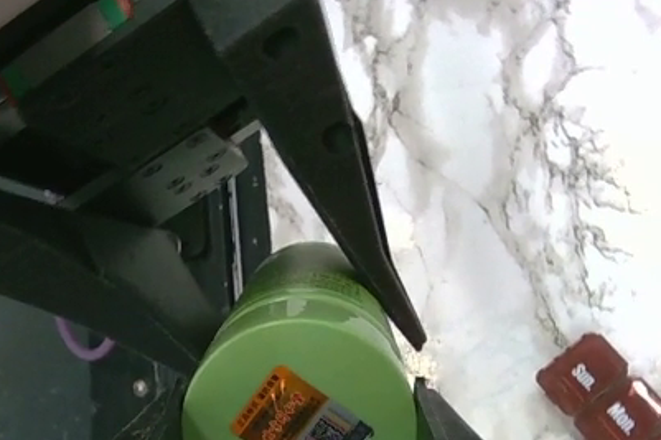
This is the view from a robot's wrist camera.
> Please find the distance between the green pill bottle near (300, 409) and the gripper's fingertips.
1.5 cm
